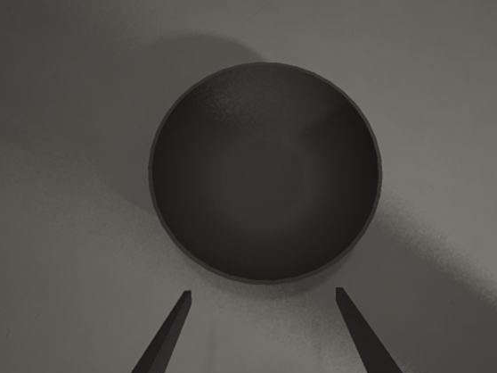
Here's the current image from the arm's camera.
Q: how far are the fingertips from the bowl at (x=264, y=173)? about 5.2in
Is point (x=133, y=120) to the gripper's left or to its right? left
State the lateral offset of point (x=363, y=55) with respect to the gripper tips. 4.3in right
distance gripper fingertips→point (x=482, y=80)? about 12.6in
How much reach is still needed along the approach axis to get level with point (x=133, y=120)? about 5.9in
